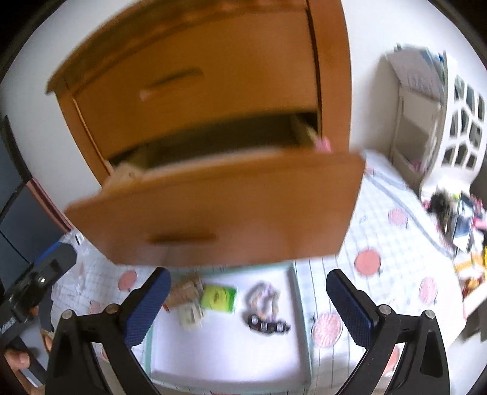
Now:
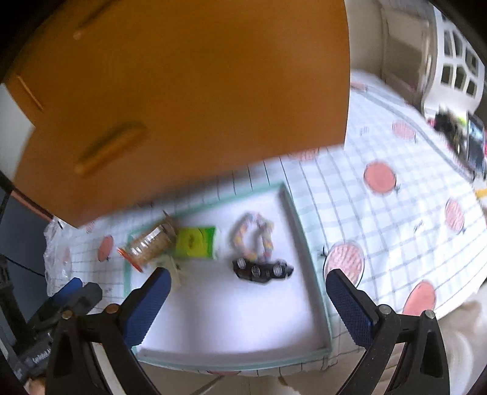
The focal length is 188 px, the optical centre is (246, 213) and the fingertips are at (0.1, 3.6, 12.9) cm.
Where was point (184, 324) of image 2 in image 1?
[198, 356]
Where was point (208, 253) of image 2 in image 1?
[229, 308]
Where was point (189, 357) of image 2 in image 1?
[197, 381]
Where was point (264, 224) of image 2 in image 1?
[273, 293]
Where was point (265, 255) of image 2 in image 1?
[272, 316]
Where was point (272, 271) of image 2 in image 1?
[276, 327]
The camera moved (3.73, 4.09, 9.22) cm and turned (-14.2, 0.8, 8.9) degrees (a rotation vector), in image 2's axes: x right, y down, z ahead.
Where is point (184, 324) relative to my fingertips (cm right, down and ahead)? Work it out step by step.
In image 1: (198, 356)
Lens distortion: too large to triangulate
Depth ≈ 23.3 cm
Right of the camera ≈ -9.3 cm
Down from the camera ≈ 16.5 cm
From the fingertips = (right, down, depth) − fingertips = (-9.3, 16.5, 23.3) − (0.1, 3.6, 12.9) = (-9.4, 12.9, 10.4) cm
Is that point where the fingertips would close? no
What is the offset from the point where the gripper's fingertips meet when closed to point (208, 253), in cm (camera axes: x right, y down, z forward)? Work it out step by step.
In image 1: (229, 308)
Lens distortion: small
Without the rotation = (229, 308) rotated by (14.2, -0.8, -8.9) degrees = (238, 257)
Parallax in x = 238 − 208 = 30 px
Pixels from centre = 238 − 246 = -8 px
Depth = (focal length × move right − pixels from centre × move ahead) ÷ parallax = (188 × 3.73 − (-8) × 9.22) ÷ 30 = (701.24 − (-73.76)) ÷ 30 = 775 ÷ 30 = 25.8 cm
Right of the camera ≈ -5.4 cm
Down from the camera ≈ 5.7 cm
From the fingertips = (right, down, depth) − fingertips = (-5.4, 5.7, 25.8) − (0.1, 3.6, 12.9) = (-5.5, 2.1, 12.9) cm
Is that point where the fingertips would close? no
